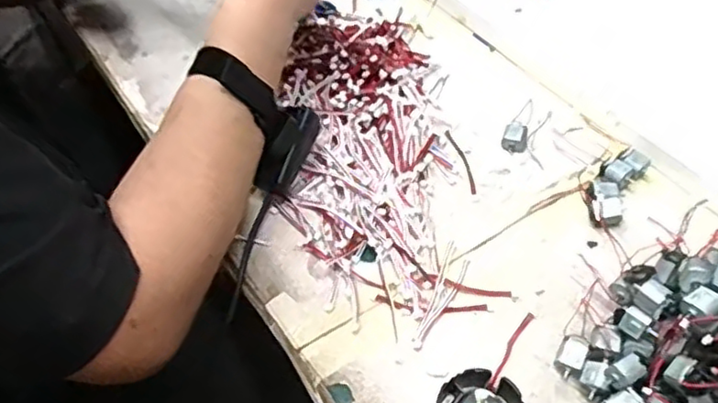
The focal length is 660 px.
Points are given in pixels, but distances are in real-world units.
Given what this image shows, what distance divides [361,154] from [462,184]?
0.087 meters

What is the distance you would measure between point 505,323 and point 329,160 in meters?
0.201

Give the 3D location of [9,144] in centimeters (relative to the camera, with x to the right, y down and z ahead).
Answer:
(-18.9, -3.0, 36.5)

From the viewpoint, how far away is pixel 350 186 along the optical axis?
53.5 cm

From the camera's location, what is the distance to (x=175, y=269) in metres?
0.424

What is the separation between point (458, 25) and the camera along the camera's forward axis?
2.232ft

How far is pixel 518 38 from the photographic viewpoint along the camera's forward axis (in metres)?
0.661

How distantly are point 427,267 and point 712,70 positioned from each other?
0.348 m

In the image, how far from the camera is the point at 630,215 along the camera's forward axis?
1.663ft

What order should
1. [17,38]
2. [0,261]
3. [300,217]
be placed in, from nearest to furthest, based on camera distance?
[0,261] → [300,217] → [17,38]

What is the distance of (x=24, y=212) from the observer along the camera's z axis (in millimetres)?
368

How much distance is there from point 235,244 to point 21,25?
2.298ft

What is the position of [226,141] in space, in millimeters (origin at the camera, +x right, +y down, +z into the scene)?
(-88, -39, 452)

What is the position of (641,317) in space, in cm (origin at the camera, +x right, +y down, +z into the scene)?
(18.0, 7.5, 41.6)

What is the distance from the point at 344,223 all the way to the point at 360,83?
15.1 cm

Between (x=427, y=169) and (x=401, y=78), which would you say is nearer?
(x=427, y=169)

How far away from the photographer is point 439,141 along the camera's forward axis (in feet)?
1.870

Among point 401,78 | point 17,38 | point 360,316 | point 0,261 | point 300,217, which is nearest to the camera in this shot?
point 0,261

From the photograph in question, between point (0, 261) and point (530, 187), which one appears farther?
point (530, 187)

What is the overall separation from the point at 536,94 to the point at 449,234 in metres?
0.183

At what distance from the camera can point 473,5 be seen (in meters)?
0.680

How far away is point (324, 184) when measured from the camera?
21.32 inches

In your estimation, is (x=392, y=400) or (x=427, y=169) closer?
(x=392, y=400)
